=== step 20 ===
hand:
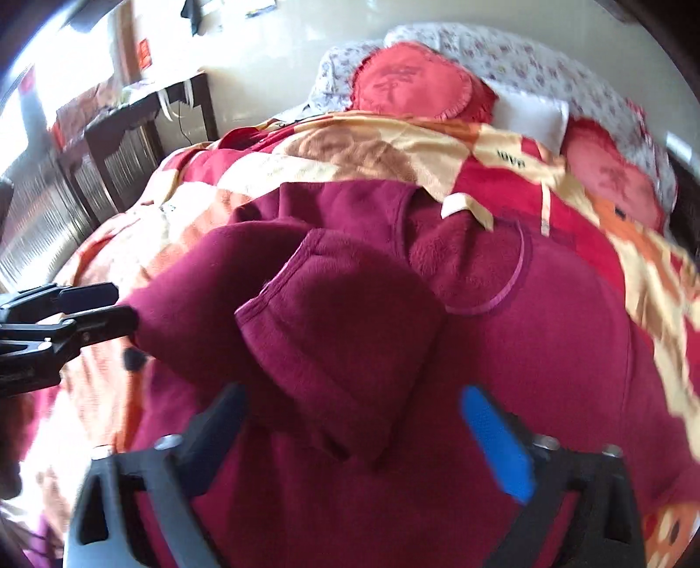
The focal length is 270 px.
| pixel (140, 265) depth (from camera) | 23.2 cm. |
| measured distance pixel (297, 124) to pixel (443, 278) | 41.3 cm. |
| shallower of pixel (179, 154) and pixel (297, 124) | Pixel (179, 154). |
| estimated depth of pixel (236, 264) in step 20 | 13.1 cm. |
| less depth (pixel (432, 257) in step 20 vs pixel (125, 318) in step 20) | Pixel (125, 318) in step 20. |
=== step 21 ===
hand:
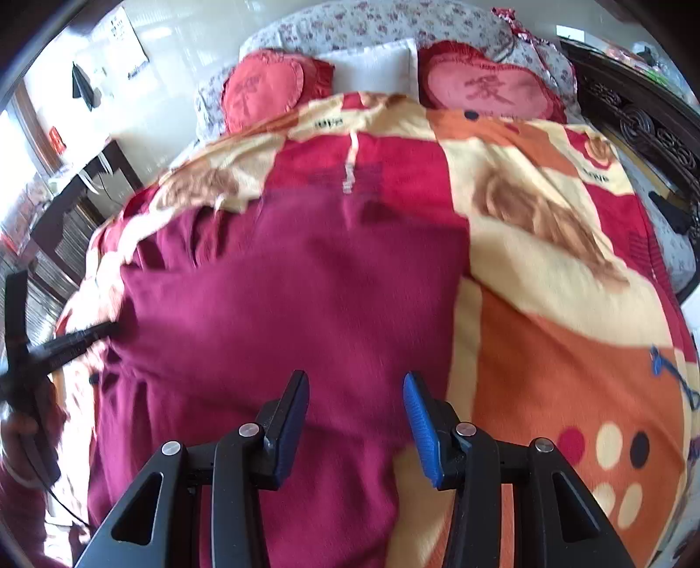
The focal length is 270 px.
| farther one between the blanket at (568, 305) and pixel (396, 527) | The blanket at (568, 305). |
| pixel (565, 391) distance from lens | 15.7 cm. |
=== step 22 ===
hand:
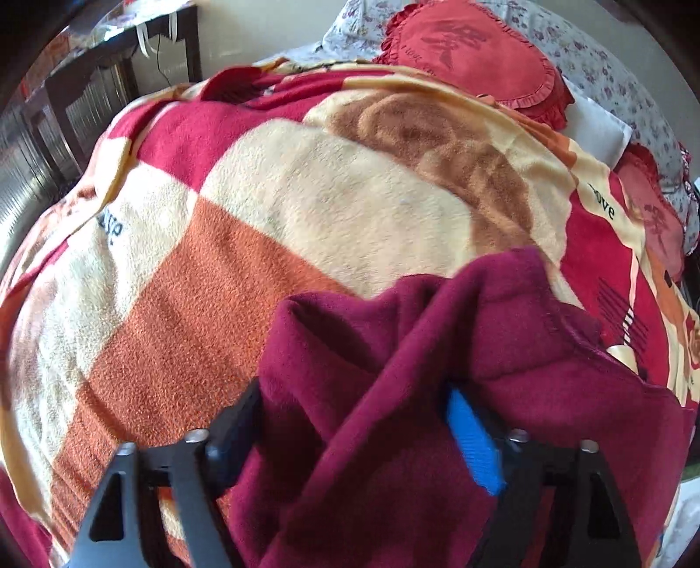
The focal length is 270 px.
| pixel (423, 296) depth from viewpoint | 9.1 cm. |
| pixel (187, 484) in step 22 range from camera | 4.5 cm. |
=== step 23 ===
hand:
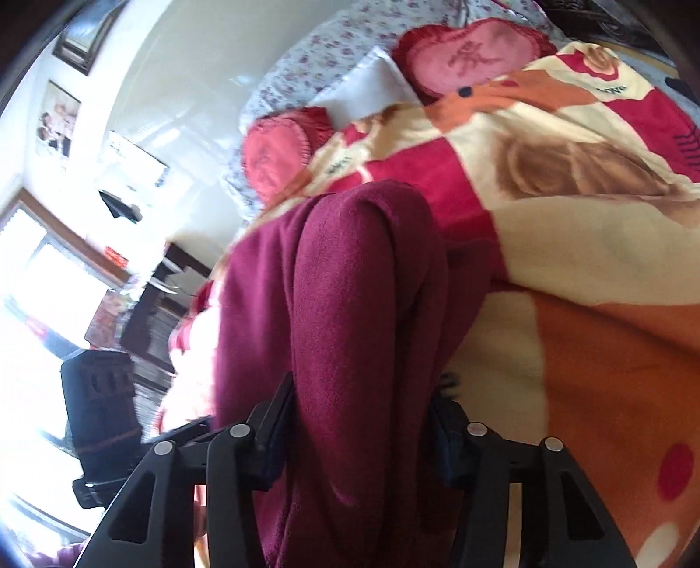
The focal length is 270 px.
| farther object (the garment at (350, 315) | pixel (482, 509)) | The garment at (350, 315). |
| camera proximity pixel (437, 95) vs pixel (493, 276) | Pixel (493, 276). |
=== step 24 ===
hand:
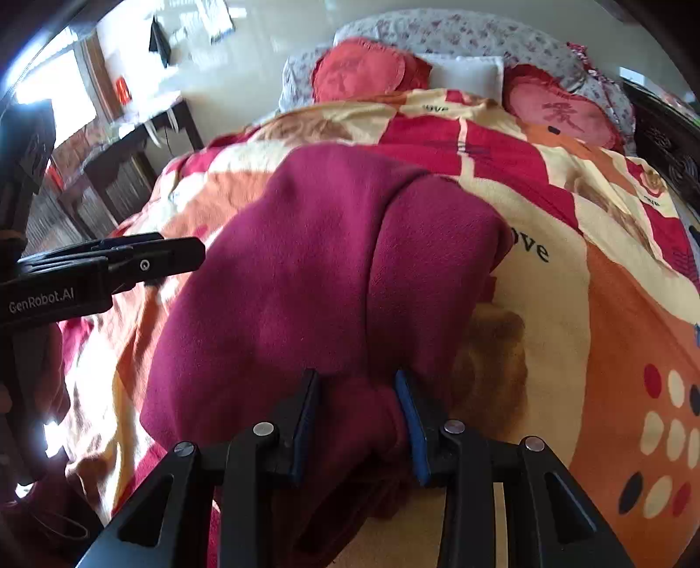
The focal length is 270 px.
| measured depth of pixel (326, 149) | 18.1 cm. |
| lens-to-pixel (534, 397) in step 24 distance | 13.7 cm. |
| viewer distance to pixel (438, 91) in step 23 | 48.2 cm. |
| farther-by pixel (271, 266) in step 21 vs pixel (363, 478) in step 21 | 7.2 cm. |
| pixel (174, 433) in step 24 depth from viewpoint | 12.0 cm. |
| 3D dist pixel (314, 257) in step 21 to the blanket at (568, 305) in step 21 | 21.9 cm. |
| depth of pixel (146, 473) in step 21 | 4.8 cm. |
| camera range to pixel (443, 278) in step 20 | 18.1 cm. |
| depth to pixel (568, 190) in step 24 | 24.8 cm. |
